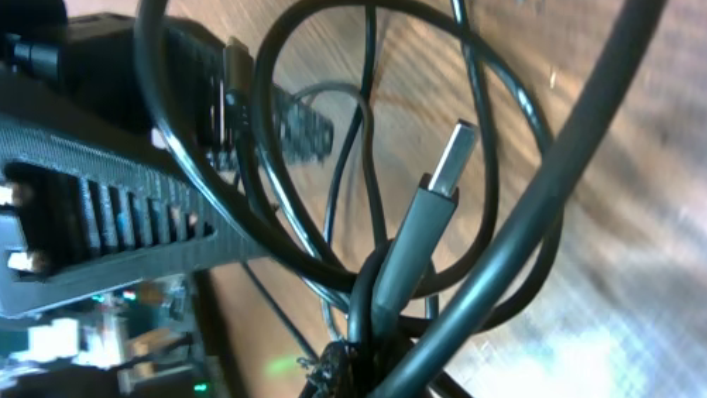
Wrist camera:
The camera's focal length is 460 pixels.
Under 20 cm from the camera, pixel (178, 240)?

Yes

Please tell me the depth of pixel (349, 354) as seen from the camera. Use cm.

Estimated at 8.5 cm.

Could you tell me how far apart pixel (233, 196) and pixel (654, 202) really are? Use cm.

Around 10.8 cm, point to point.

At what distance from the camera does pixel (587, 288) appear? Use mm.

Its depth is about 135 mm.

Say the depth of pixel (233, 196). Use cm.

Estimated at 10.3 cm.

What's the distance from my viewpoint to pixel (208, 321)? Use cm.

Pixel (208, 321) sits about 45.5 cm away.

